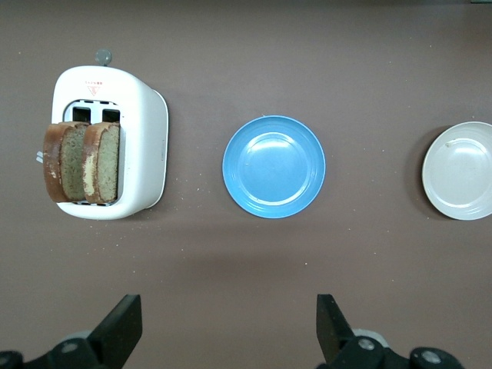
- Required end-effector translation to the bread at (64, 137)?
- left 21.6 cm, up 10.6 cm, forward 20.7 cm
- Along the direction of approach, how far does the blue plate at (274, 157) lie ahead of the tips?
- 43.4 cm
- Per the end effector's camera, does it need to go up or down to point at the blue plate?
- up
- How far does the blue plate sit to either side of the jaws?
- right 5.9 cm
